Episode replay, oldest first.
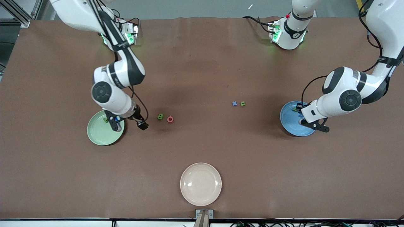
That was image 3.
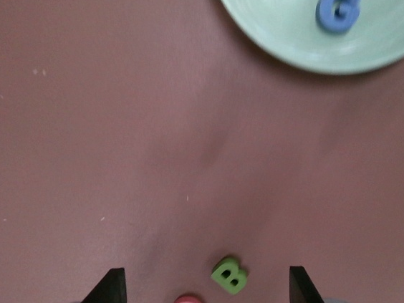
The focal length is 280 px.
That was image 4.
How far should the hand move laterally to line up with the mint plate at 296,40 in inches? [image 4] right: 2.5 in
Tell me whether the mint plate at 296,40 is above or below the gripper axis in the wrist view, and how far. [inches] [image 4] up: 5.9 in
